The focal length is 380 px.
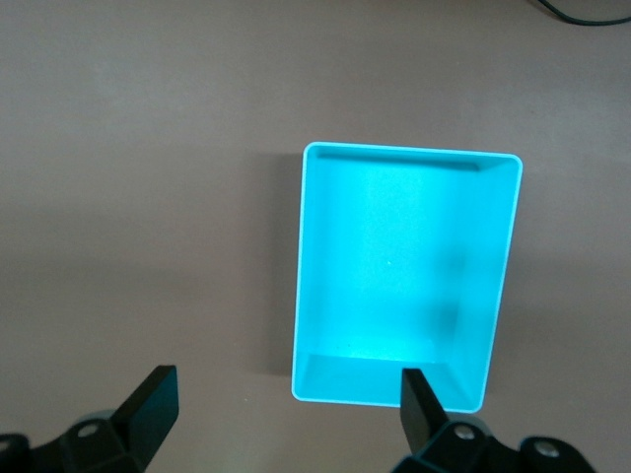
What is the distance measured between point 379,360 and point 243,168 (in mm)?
346

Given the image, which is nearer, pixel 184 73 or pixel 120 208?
pixel 184 73

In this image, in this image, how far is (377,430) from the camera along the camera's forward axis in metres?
0.601

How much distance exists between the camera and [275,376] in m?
0.590

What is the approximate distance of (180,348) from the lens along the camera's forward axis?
58.6 cm

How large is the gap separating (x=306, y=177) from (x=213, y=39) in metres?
0.241

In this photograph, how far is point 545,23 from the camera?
478 mm

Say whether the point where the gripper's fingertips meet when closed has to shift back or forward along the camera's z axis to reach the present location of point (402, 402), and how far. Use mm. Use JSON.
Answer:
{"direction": "back", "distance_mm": 18}

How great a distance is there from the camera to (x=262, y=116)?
513mm

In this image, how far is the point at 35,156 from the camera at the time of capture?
0.535 m

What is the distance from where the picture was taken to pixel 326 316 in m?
0.567

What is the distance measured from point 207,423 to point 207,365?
0.104 meters

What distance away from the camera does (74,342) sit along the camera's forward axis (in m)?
0.591

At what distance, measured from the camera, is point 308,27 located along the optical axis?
1.604 ft

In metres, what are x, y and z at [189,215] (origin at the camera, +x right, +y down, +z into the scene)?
(-0.183, -0.032, 0.544)

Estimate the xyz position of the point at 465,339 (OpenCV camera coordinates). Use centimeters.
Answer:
(20.4, 14.0, 52.5)

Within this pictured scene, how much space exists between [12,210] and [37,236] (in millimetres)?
50

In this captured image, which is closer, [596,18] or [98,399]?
[596,18]

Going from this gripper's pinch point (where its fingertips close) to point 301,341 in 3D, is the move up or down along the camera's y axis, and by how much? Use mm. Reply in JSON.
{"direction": "down", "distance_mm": 78}

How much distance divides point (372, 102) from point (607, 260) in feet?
1.310

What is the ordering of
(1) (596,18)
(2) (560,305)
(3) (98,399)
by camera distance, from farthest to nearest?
(3) (98,399), (2) (560,305), (1) (596,18)

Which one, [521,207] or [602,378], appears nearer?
[521,207]

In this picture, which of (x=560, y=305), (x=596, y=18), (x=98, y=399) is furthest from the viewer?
(x=98, y=399)

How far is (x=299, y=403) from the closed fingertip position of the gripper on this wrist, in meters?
0.479

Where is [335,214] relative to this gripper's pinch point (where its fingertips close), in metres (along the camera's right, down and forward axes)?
(0.036, -0.093, 0.372)

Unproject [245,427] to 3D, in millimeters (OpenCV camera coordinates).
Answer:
(-117, 305, 610)

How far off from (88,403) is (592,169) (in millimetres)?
832
